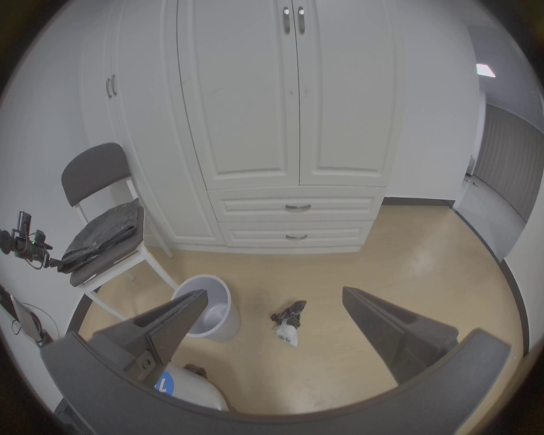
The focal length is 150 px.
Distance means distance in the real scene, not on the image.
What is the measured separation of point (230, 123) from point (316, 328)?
87.1 cm

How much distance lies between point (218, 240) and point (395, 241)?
119.1 cm

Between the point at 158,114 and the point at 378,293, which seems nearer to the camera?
the point at 158,114

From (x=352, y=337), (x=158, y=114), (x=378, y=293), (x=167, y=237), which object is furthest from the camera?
(x=167, y=237)

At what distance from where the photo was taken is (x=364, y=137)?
0.44m

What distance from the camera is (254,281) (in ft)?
2.42

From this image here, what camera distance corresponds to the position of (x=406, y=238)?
2.819 feet

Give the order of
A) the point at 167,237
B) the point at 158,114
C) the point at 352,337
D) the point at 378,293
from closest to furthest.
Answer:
the point at 158,114 → the point at 352,337 → the point at 378,293 → the point at 167,237

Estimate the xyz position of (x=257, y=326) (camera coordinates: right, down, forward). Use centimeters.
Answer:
(-5.9, 47.1, 54.7)

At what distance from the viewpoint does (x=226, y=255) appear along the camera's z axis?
2.903 ft

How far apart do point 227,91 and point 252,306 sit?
2.857ft

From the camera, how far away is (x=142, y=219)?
505 millimetres

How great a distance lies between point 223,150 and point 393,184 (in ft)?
4.57

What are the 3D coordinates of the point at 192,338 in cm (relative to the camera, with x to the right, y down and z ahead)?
(-35.3, 54.0, 48.9)

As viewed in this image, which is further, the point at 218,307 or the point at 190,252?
the point at 190,252

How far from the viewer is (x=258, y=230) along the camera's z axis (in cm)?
74.7

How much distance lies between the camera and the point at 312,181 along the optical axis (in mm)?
565

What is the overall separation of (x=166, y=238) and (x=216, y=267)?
41.4cm

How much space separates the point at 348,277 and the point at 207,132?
93.4cm

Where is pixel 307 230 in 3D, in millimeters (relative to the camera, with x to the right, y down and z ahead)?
(179, 59, 721)

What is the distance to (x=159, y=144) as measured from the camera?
0.48 metres

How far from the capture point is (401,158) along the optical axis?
91.8 cm

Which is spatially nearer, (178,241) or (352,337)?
(352,337)
